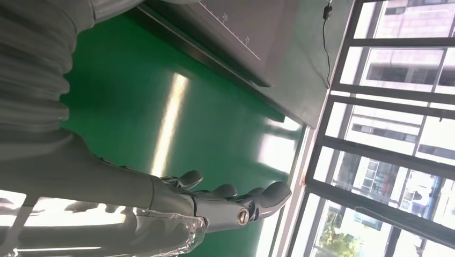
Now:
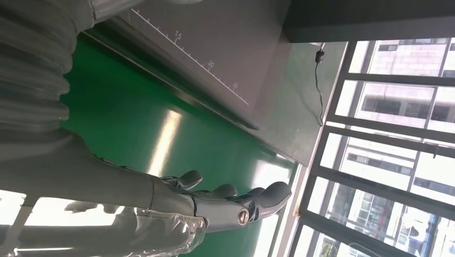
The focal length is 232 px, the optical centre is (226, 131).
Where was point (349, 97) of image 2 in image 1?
[354, 64]
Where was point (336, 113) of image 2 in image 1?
[341, 81]
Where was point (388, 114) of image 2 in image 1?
[394, 82]
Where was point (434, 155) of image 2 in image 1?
[441, 119]
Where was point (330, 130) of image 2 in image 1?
[335, 99]
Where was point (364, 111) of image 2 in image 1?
[369, 80]
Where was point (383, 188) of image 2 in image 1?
[389, 154]
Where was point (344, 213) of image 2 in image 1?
[349, 182]
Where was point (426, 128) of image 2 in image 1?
[433, 91]
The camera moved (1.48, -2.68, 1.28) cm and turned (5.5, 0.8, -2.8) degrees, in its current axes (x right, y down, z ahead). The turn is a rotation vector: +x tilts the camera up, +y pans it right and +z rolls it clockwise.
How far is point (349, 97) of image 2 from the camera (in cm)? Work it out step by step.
Match in image 1: (354, 64)
Lens distortion: small
With the camera's turn undone = (354, 64) rotated by (-5.5, -0.8, 2.8) degrees = (350, 94)
Parallax in y = 94 − 97 = -3 px, too small to triangulate
Depth by eye ≈ 247.5 cm
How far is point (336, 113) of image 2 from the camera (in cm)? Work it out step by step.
Match in image 1: (341, 81)
Lens distortion: small
With the camera's turn undone = (341, 81) rotated by (-5.5, -0.8, 2.8) degrees = (337, 110)
Parallax in y = 110 − 113 = -3 px, too small to triangulate
Depth by eye ≈ 247.6 cm
